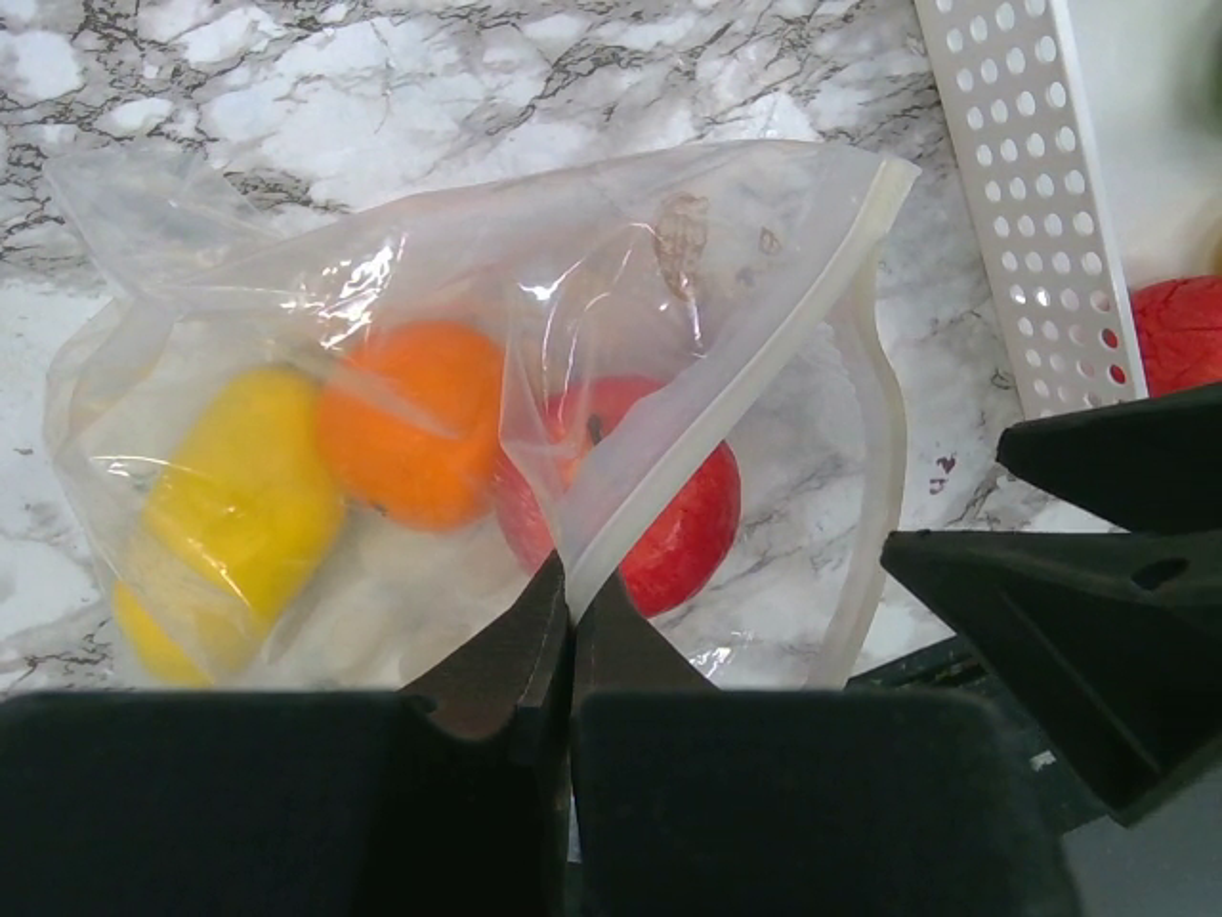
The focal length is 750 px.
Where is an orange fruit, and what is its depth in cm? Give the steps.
Position in the image: (409, 421)
Edge pixels: (405, 523), (414, 324)
Apparent span = sqrt((414 - 405)^2 + (523 - 324)^2) = 199 px
True span: about 7.0 cm
Depth = focal length * true span / apparent span = 750 * 7.0 / 199 = 26.4 cm
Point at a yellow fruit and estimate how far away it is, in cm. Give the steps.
Position in the image: (243, 507)
Edge pixels: (144, 662), (316, 403)
Apparent span = sqrt((316 - 144)^2 + (662 - 403)^2) = 311 px
True span: about 10.9 cm
Depth = focal length * true span / apparent span = 750 * 10.9 / 311 = 26.3 cm
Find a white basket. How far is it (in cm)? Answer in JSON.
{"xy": [1003, 56], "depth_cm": 26.1}
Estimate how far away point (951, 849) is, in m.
0.029
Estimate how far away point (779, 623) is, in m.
0.366
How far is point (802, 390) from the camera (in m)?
0.336
